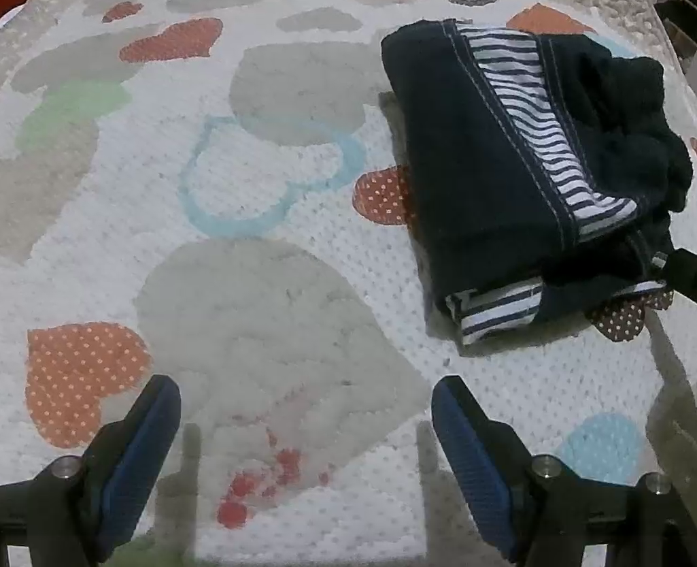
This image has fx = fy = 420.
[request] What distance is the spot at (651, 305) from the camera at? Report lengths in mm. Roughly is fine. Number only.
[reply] 176
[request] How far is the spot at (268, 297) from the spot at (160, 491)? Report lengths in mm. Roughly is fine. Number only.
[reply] 87
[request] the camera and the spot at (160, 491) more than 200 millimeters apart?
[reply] no
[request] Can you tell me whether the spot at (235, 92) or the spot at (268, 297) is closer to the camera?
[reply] spot at (268, 297)
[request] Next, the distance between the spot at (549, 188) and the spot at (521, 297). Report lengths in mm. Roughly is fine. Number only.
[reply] 41
